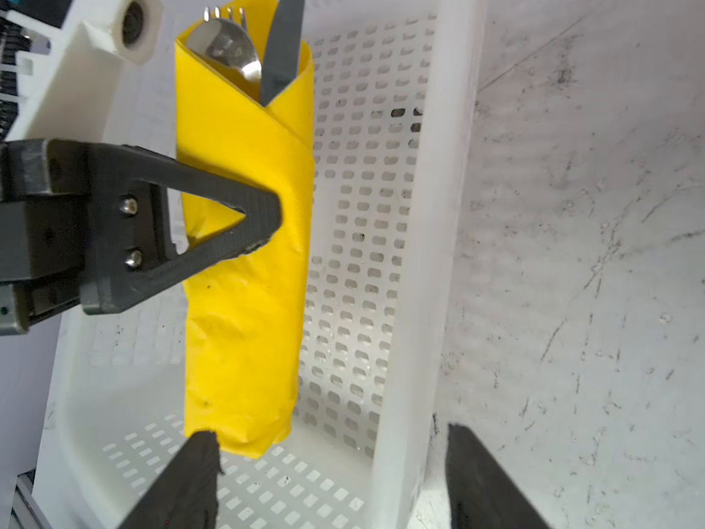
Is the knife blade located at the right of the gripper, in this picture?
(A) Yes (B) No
(B) No

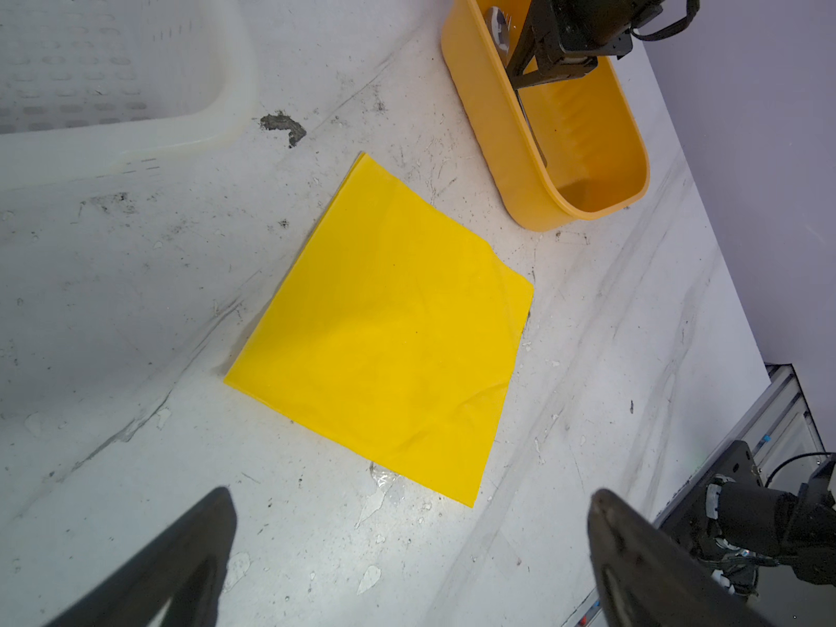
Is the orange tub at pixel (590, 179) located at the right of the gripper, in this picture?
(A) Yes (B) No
(A) Yes

